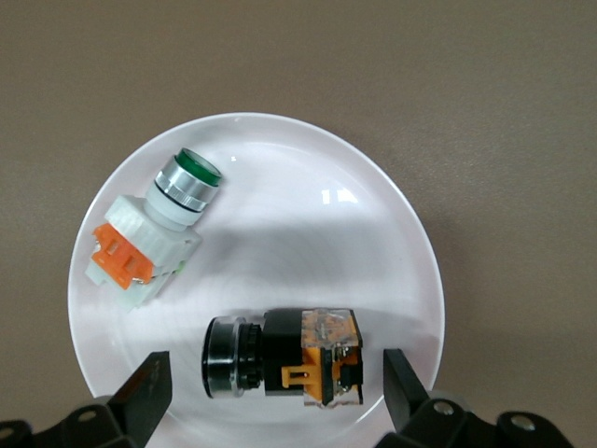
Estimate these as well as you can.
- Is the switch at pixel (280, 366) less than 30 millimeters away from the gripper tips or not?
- Yes
